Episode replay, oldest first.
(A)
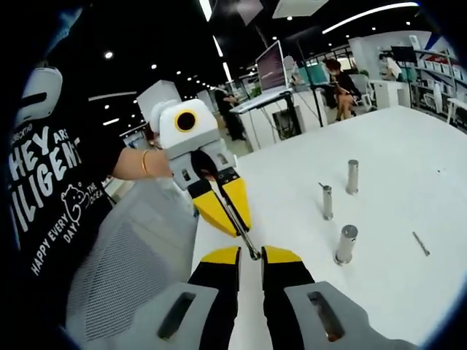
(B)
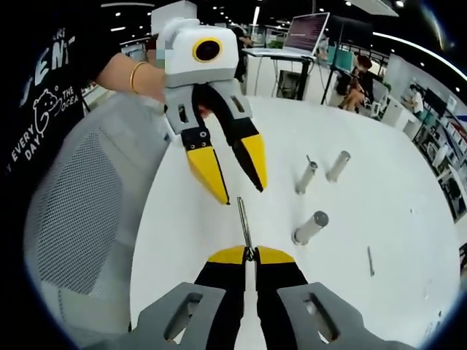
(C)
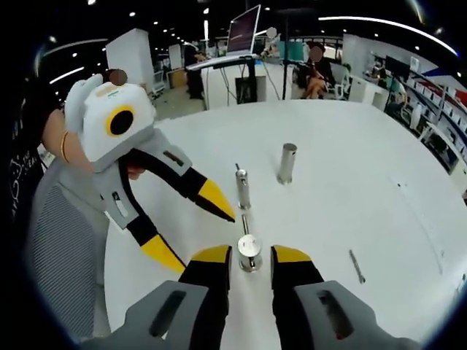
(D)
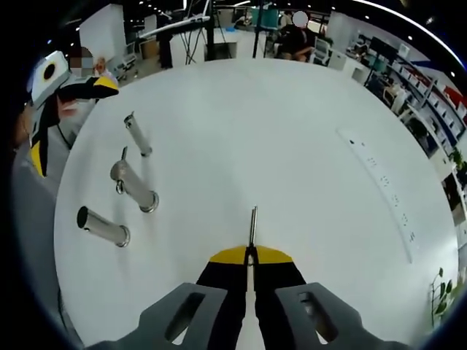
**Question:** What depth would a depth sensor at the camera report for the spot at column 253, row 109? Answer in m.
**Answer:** 0.25

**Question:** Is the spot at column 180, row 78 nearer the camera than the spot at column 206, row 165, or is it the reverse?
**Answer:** spot at column 206, row 165

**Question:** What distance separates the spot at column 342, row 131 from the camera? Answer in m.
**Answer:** 0.24

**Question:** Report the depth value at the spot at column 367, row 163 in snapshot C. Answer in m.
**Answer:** 0.26

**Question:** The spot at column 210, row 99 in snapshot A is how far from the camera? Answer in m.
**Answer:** 4.38

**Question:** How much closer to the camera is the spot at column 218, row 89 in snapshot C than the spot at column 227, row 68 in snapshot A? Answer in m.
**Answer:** 2.33

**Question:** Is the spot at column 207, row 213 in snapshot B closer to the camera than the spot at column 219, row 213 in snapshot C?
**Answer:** no

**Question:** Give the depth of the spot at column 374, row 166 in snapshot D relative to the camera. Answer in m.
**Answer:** 0.20

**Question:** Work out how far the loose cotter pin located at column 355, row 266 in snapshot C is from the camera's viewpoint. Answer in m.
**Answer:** 0.13

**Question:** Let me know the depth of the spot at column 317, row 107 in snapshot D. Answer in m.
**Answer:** 0.28

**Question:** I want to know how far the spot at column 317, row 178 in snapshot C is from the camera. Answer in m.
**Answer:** 0.24

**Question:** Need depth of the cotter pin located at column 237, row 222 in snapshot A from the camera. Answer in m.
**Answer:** 0.13

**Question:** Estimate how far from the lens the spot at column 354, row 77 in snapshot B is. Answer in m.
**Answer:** 1.41

